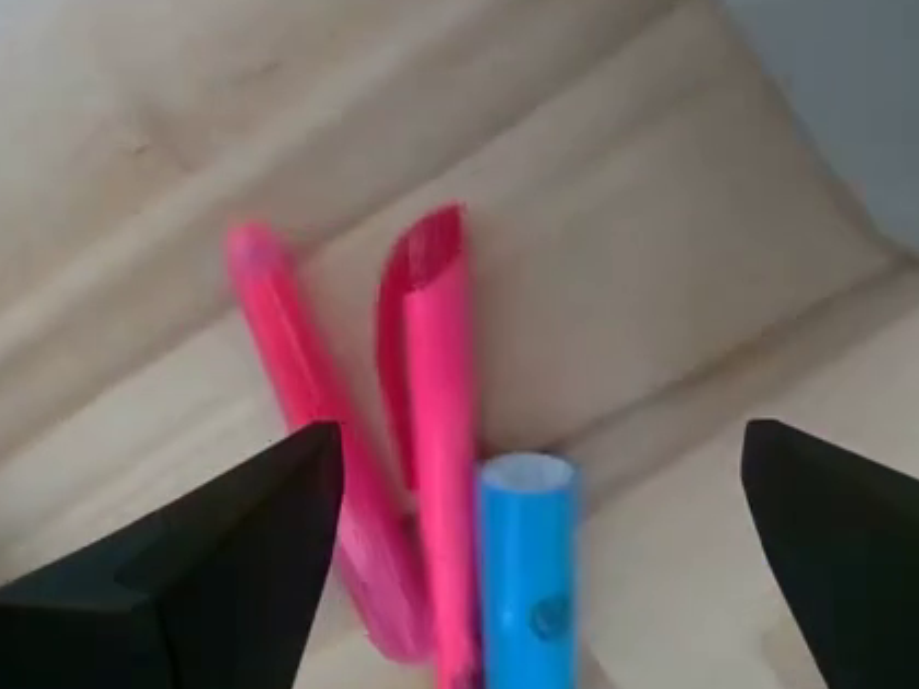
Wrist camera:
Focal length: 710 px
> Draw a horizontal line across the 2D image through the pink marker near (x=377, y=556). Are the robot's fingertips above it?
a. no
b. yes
b. yes
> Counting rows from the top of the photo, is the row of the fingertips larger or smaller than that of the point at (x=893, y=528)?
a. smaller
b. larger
a. smaller
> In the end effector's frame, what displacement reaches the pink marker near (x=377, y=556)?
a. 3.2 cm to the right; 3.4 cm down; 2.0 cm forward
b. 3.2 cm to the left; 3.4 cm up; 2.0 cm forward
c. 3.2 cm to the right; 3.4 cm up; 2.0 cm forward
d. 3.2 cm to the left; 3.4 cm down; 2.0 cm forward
d. 3.2 cm to the left; 3.4 cm down; 2.0 cm forward
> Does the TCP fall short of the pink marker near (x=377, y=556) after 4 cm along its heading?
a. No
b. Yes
a. No
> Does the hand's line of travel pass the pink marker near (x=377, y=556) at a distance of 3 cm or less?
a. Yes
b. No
b. No
